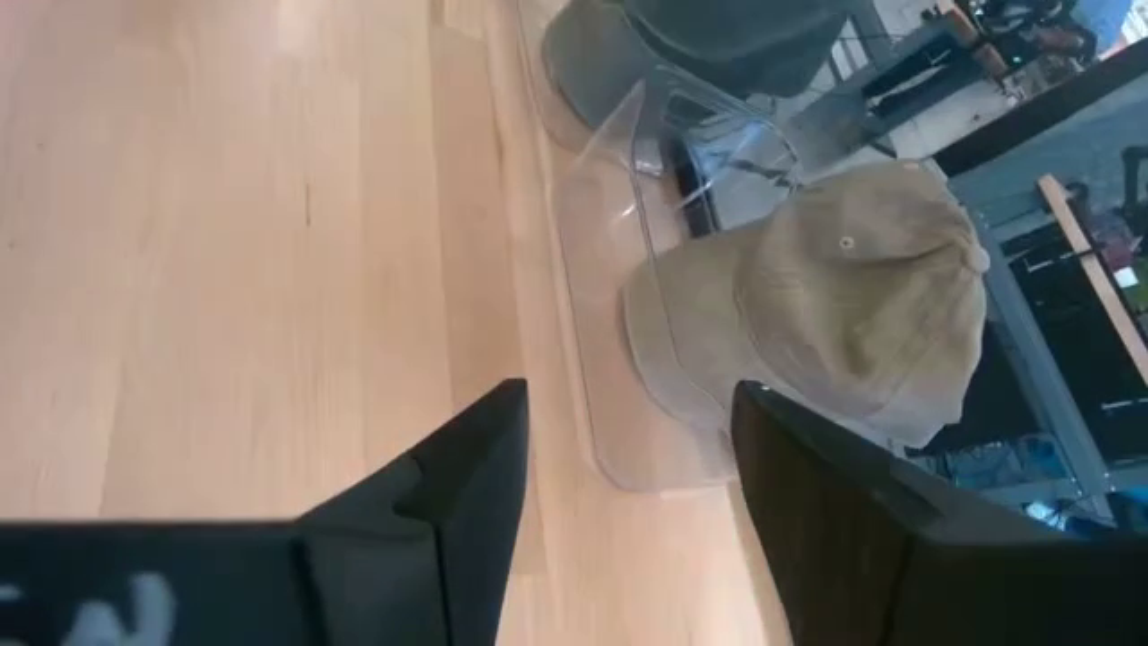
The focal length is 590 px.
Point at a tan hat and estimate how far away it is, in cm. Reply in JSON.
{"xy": [818, 304], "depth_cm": 34.9}
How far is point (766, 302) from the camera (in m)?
0.361
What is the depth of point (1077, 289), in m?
2.325
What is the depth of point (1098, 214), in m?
2.425
